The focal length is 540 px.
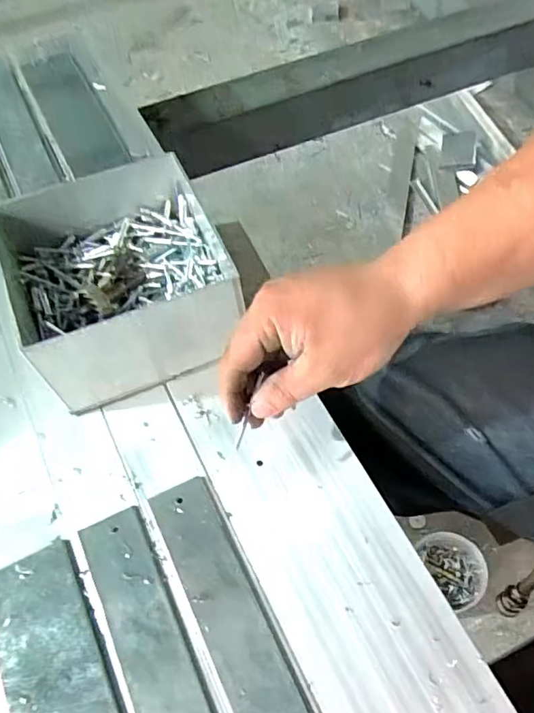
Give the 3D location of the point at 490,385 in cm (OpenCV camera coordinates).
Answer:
(17.0, 2.3, 39.9)

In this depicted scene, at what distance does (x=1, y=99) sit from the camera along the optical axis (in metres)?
0.677

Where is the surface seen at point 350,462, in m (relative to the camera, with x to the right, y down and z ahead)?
(0.061, 0.078, 0.383)

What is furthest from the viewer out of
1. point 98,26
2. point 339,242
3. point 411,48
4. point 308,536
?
point 98,26

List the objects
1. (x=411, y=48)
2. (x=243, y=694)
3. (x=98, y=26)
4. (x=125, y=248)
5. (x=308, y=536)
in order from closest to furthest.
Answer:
(x=243, y=694) → (x=308, y=536) → (x=125, y=248) → (x=411, y=48) → (x=98, y=26)

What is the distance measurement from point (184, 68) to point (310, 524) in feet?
5.605

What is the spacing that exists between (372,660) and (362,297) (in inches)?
8.59

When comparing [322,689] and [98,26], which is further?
[98,26]

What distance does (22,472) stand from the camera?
40.9 centimetres

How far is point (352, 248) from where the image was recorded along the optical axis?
4.206 feet

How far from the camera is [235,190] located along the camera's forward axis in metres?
1.389

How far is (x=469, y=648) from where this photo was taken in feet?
0.994

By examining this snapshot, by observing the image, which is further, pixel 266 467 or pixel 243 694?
pixel 266 467

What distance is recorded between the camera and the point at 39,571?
14.09 inches

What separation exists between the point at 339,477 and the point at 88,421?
19.7 cm

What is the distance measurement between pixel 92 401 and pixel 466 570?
636 millimetres

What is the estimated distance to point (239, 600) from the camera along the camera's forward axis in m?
0.330

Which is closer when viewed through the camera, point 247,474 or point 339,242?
point 247,474

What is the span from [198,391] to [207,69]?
1.579 meters

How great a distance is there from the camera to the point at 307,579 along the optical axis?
0.335 metres

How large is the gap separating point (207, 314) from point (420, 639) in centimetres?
26.2

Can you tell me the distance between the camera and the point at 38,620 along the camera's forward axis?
13.39 inches

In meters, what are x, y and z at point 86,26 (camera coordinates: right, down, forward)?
(-0.475, -0.873, 1.657)
